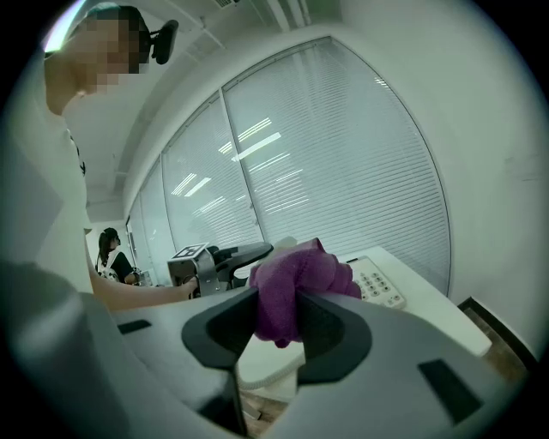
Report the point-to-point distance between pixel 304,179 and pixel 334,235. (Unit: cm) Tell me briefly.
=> Roughly 34.9 cm.
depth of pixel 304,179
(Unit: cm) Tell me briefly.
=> Somewhere near 69.1 cm.
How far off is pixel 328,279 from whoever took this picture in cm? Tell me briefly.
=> Close to 9.9 cm.
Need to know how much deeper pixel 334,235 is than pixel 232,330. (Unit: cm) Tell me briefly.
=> By about 59.5 cm.
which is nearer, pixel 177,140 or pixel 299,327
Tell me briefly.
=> Pixel 299,327 is nearer.
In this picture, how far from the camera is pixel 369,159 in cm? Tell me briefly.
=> Its depth is about 55.6 cm.
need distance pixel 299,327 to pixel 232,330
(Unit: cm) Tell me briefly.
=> They're about 5.1 cm apart.
